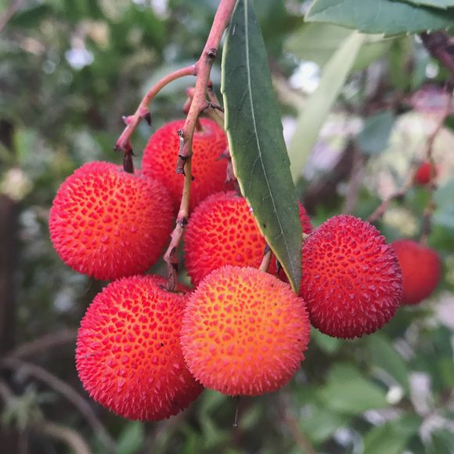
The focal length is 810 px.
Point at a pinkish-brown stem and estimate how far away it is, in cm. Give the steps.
Location: (145, 109)
Edge pixels: (115, 149), (196, 63)
Apparent span = √((196 − 115)² + (149 − 63)²) = 118 px
Real span ≈ 2.1 cm
Depth = focal length × real span ÷ apparent span = 810 × 2.1 ÷ 118 = 14.4 cm
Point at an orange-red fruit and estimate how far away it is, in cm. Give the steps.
Location: (135, 351)
Edge pixels: (123, 279), (148, 419)
Apparent span = √((148 − 123)² + (419 − 279)²) = 142 px
Real span ≈ 2.3 cm
Depth = focal length × real span ÷ apparent span = 810 × 2.3 ÷ 142 = 13.1 cm
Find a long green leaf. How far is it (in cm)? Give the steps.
Location: (322, 102)
Edge pixels: (293, 179), (354, 32)
Apparent span = √((354 − 293)² + (179 − 32)²) = 159 px
Real span ≈ 3.3 cm
Depth = focal length × real span ÷ apparent span = 810 × 3.3 ÷ 159 = 16.8 cm
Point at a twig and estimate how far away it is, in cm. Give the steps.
Location: (432, 168)
Edge pixels: (423, 243), (449, 84)
Apparent span = √((449 − 423)² + (243 − 84)²) = 161 px
Real span ≈ 4.0 cm
Depth = focal length × real span ÷ apparent span = 810 × 4.0 ÷ 161 = 20.1 cm
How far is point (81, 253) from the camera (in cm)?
14.1
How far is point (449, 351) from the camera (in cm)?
24.2
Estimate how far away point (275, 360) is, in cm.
12.1
